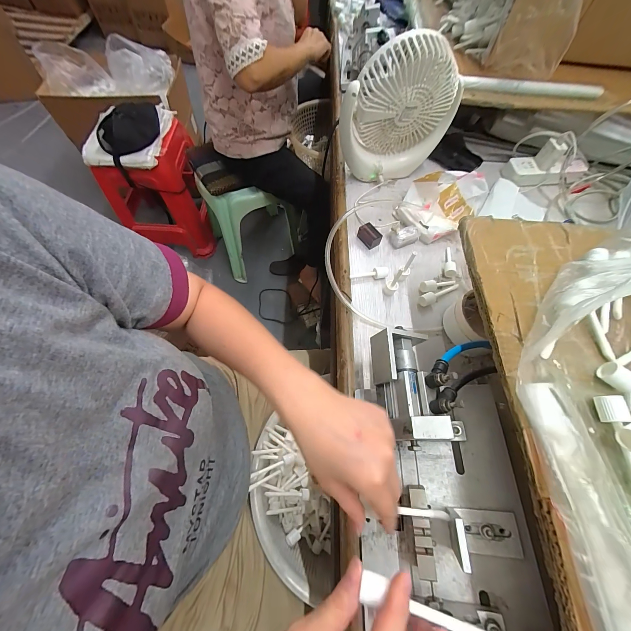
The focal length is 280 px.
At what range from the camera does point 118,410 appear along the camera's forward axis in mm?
190

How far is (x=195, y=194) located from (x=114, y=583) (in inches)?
62.15

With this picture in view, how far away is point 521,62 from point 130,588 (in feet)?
3.019

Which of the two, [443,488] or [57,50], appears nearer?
[443,488]

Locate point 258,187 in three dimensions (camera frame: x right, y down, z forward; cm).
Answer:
(-19.1, -42.6, 91.7)

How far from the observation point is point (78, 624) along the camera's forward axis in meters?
0.151

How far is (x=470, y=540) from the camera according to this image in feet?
0.879

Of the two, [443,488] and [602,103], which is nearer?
[443,488]

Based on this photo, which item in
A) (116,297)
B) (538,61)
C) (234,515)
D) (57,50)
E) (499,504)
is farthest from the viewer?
(57,50)

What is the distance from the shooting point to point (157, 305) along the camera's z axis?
24.7 centimetres

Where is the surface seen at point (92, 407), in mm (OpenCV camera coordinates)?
(-138, 57, 171)

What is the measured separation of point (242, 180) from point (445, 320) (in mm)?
806

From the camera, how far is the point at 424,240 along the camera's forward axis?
49.7 centimetres

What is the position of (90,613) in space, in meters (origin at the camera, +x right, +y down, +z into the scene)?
(-0.127, 0.168, 0.155)

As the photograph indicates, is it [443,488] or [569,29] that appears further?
[569,29]

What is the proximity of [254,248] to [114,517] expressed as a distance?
1328 mm

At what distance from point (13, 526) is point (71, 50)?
5.725 feet

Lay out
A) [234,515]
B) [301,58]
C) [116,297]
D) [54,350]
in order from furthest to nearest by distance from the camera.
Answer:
1. [301,58]
2. [234,515]
3. [116,297]
4. [54,350]

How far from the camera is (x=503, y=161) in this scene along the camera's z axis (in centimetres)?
61.7

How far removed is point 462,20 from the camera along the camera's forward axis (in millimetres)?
596

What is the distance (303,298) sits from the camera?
1.203 m

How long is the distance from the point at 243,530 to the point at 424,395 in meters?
0.362

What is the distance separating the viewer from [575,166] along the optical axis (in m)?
0.574
